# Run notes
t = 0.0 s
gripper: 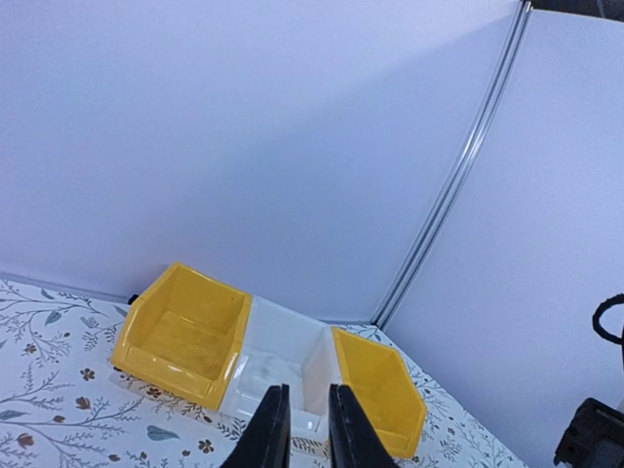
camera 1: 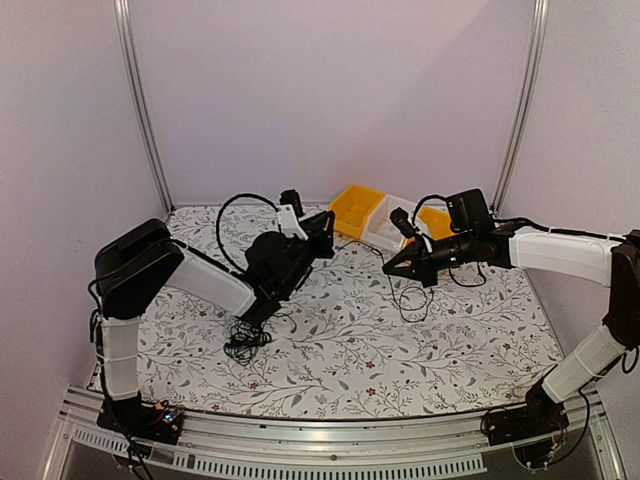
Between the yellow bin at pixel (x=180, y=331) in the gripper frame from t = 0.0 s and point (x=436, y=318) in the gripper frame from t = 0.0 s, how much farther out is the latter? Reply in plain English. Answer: by 27.9 centimetres
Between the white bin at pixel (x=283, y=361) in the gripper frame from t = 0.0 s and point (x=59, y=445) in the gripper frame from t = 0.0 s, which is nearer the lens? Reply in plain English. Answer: Point (x=59, y=445) in the gripper frame from t = 0.0 s sits closer.
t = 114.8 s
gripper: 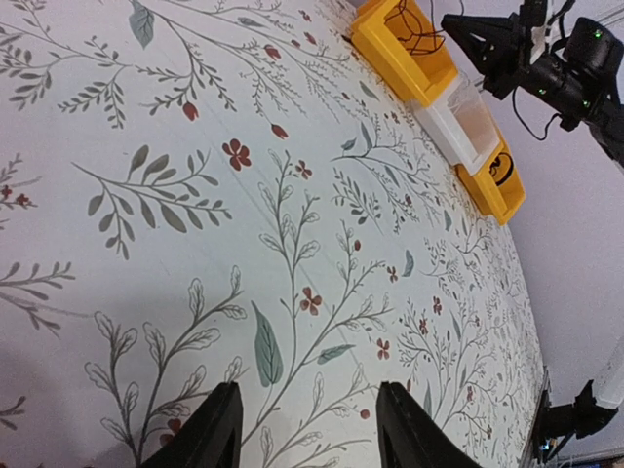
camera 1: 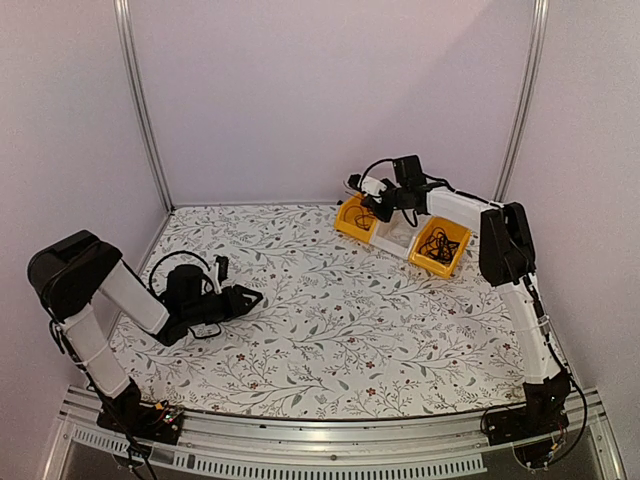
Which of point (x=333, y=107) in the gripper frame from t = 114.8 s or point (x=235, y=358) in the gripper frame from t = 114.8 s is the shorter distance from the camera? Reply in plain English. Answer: It's point (x=235, y=358) in the gripper frame from t = 114.8 s.
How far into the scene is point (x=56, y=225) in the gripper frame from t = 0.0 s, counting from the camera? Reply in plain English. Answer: Its depth is about 34.7 centimetres.
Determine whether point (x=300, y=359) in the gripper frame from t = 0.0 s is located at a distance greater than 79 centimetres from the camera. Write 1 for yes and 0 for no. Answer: 0
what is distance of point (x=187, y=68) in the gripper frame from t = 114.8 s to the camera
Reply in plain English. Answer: It's roughly 15.0 centimetres from the lens.
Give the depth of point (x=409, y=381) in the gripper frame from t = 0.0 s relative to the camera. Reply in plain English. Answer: Point (x=409, y=381) in the gripper frame from t = 0.0 s sits about 40.7 centimetres away.
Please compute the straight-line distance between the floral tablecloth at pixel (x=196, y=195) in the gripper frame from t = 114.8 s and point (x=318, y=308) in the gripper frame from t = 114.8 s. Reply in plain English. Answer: My estimate is 7.8 centimetres.
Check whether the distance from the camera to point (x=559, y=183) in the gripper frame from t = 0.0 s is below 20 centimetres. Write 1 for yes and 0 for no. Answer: 0
